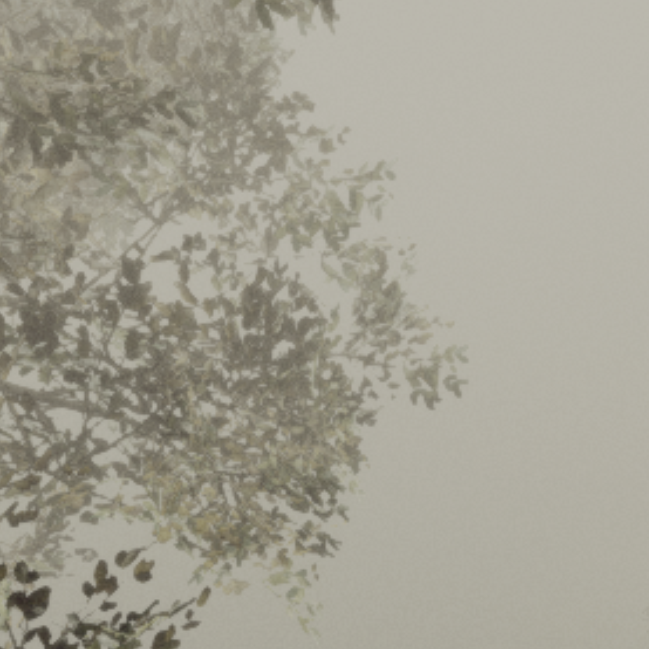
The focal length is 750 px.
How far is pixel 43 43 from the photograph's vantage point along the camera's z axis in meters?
7.57

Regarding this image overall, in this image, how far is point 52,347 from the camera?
6954mm

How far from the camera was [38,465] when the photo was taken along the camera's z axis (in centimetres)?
664

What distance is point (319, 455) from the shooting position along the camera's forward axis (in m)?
8.79

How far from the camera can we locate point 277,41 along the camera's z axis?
26.1ft

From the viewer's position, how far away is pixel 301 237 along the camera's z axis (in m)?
7.77

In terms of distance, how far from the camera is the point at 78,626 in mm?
4977

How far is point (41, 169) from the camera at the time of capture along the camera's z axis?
770cm

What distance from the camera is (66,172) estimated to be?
12.2 m
